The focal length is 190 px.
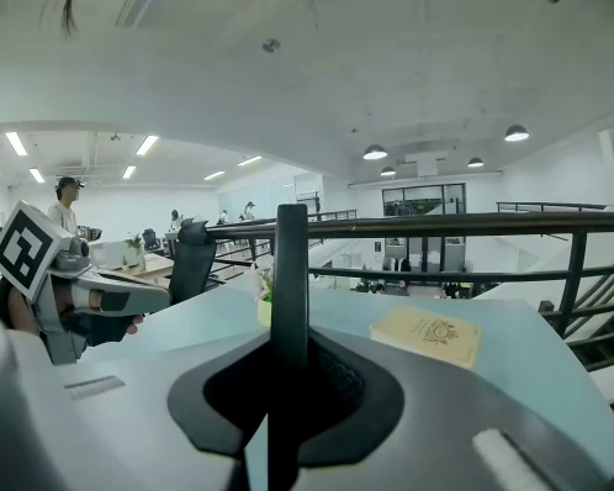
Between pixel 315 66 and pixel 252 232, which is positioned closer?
pixel 252 232

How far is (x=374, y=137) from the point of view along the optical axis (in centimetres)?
415.0

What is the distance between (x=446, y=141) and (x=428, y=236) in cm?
559.7

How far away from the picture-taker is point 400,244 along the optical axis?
640.0cm

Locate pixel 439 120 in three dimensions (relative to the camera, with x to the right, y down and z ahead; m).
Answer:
(3.094, -2.807, 3.275)

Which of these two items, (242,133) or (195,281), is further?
(242,133)

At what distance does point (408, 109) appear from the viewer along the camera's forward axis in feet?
9.993

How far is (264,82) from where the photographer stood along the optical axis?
2.232 meters

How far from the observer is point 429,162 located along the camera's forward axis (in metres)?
4.563

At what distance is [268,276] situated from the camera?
0.540m

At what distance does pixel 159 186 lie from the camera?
4668mm

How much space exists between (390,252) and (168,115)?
6968mm

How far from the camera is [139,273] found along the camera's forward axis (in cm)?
113.0

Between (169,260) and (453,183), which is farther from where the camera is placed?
(453,183)

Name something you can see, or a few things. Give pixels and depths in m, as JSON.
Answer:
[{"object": "dark railing", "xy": [456, 222], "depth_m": 0.551}]

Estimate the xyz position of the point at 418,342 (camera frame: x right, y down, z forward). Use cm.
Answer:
(22.3, 19.4, 32.3)

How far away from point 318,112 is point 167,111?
9.026 ft

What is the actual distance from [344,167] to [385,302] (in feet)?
17.609
